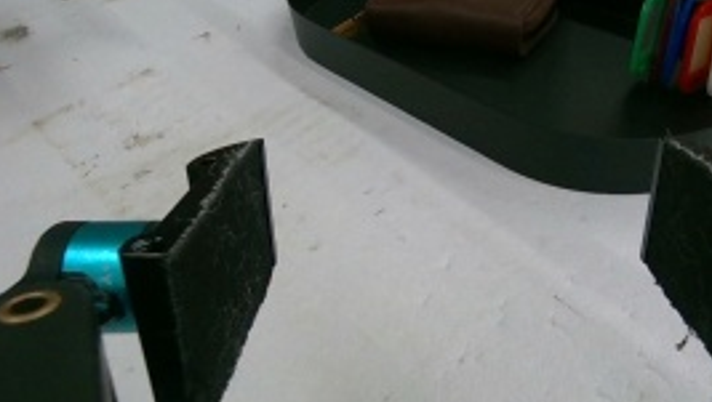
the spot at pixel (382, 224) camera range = 25 centimeters
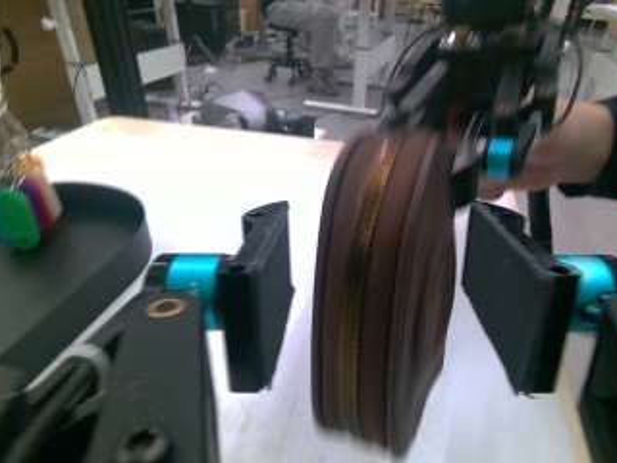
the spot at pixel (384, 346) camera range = 11 centimeters
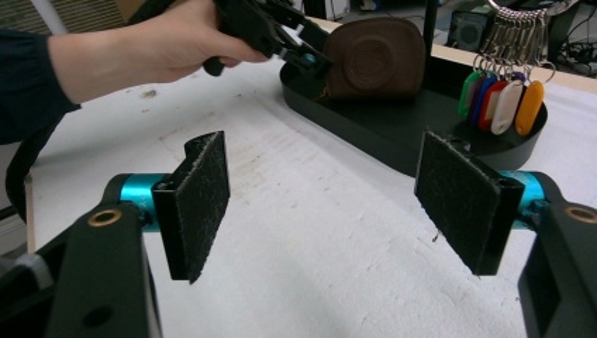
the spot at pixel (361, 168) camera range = 28 centimeters
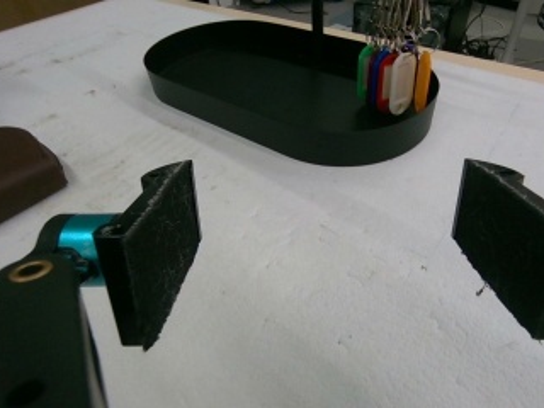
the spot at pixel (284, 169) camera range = 27 centimeters
